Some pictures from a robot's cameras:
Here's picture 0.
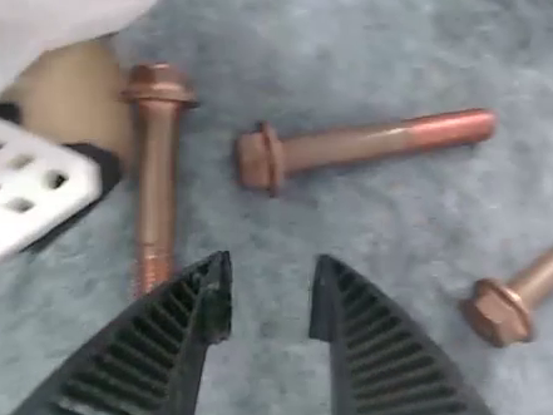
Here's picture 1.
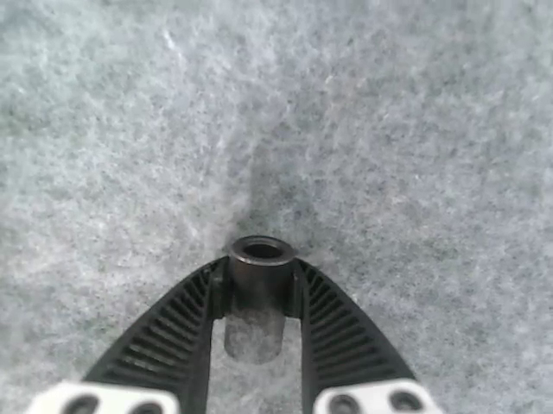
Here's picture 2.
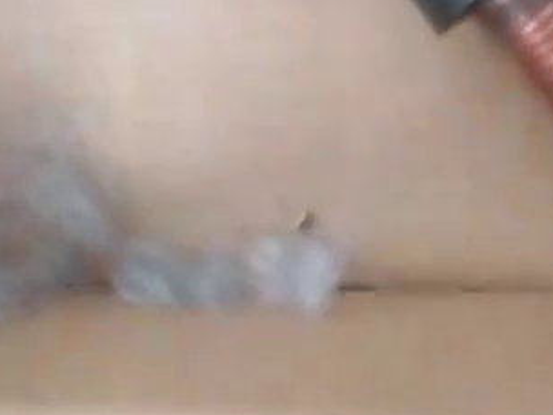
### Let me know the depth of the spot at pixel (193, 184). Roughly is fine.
It's roughly 129 millimetres from the lens.

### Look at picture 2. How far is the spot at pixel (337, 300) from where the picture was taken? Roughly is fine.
The depth is 124 millimetres.

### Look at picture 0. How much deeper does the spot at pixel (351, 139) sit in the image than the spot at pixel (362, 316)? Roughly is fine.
The spot at pixel (351, 139) is farther by 51 millimetres.

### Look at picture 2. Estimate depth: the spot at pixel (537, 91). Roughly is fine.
That's 118 millimetres.

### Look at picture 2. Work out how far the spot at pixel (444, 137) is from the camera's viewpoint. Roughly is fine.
Somewhere near 121 millimetres.

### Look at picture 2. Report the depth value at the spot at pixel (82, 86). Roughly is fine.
129 millimetres.

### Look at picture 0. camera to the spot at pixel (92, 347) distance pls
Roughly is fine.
Around 97 millimetres.

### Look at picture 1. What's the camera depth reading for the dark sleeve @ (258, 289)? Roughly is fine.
The camera is 110 millimetres from the dark sleeve @ (258, 289).

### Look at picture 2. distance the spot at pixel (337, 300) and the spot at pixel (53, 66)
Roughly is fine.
Close to 57 millimetres.

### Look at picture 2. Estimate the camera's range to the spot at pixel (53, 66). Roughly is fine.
Close to 130 millimetres.

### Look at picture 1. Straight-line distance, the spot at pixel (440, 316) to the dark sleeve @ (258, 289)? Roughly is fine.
About 68 millimetres.

